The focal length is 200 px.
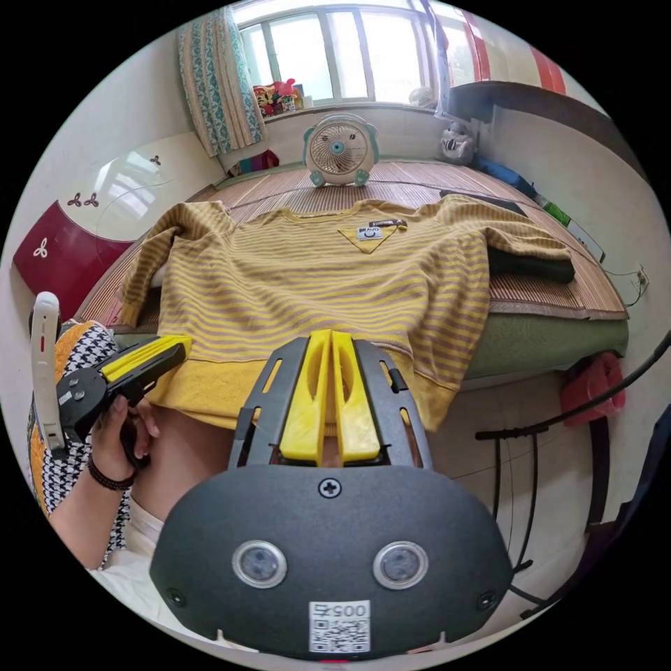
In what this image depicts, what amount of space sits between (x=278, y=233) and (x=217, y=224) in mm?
197

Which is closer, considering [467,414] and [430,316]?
[430,316]

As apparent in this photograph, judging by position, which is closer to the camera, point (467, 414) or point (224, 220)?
point (224, 220)

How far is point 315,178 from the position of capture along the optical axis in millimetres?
716

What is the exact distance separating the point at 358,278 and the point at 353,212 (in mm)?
329

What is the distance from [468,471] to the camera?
58.0cm

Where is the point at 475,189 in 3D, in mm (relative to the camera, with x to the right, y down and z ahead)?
(720, -776, 697)

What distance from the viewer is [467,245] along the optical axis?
0.324 m

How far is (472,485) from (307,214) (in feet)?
3.937

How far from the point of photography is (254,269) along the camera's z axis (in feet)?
1.335

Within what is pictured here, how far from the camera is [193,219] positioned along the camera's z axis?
389 mm

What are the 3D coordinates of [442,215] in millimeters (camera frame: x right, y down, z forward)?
(276, -323, 418)

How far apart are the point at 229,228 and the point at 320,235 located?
315 millimetres

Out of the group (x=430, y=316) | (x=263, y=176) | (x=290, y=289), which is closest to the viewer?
(x=430, y=316)

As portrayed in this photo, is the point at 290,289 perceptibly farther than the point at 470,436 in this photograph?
No

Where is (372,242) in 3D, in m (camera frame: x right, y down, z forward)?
(0.082, -0.230, 0.437)

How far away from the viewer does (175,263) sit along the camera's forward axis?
1.178 feet

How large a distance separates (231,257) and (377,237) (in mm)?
376

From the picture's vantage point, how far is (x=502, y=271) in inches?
12.91

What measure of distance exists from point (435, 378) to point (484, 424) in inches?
27.19

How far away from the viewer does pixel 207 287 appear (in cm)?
36.4

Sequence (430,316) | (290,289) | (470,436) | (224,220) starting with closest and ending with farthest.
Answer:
(430,316), (290,289), (224,220), (470,436)

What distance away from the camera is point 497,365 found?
0.331 m
